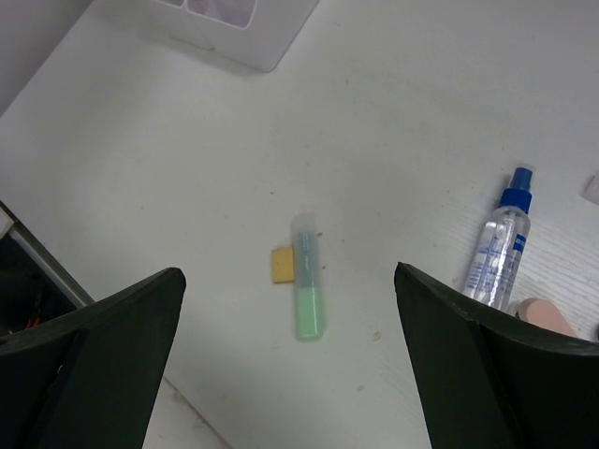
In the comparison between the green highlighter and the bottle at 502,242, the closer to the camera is the bottle.
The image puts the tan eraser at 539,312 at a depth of 26.2 cm.
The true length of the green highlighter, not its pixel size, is 12.2 cm.
